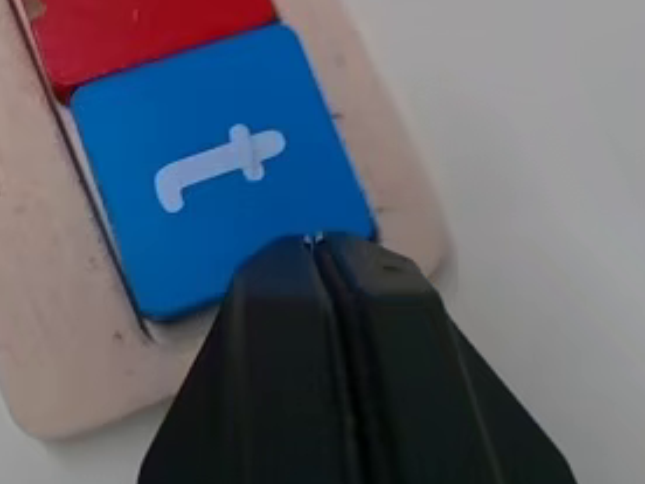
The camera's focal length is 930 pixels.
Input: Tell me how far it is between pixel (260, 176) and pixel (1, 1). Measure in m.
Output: 0.044
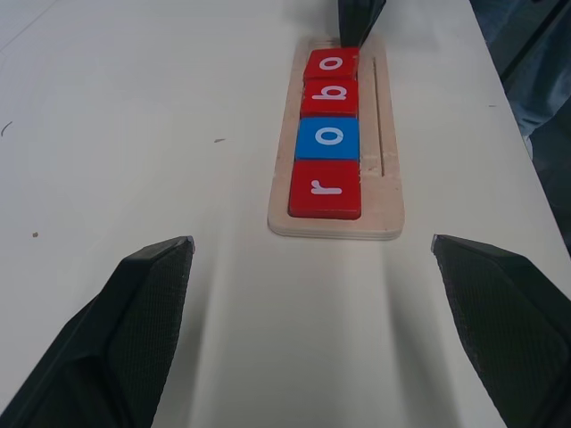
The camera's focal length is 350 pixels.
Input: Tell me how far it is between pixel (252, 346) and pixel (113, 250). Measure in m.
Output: 0.085
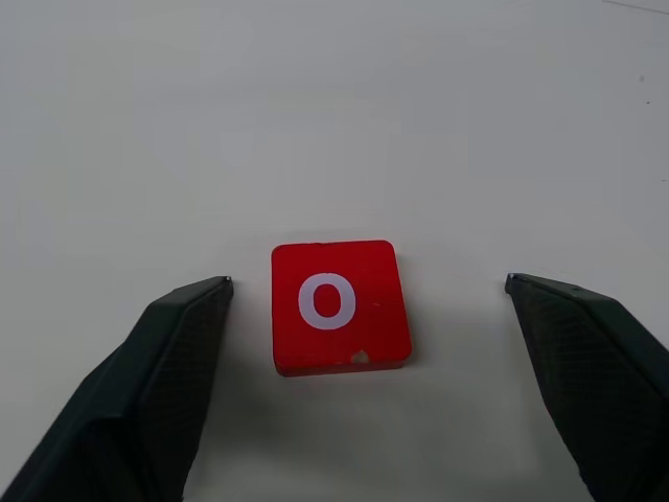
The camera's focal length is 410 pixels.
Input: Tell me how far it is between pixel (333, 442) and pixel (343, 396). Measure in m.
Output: 0.010
